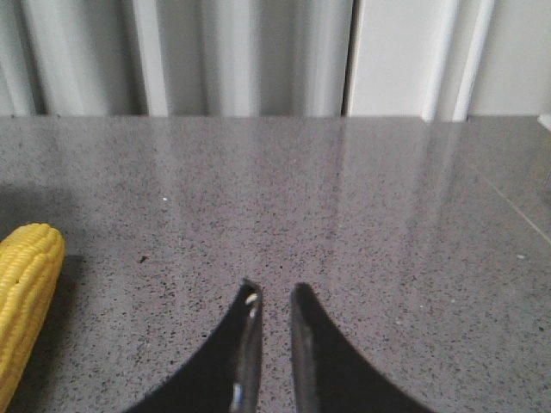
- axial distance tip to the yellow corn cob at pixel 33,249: 15 cm
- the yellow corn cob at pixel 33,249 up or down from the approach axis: Down
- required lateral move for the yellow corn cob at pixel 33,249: Left
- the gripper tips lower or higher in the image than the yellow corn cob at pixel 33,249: Lower
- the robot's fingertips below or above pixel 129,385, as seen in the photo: Above
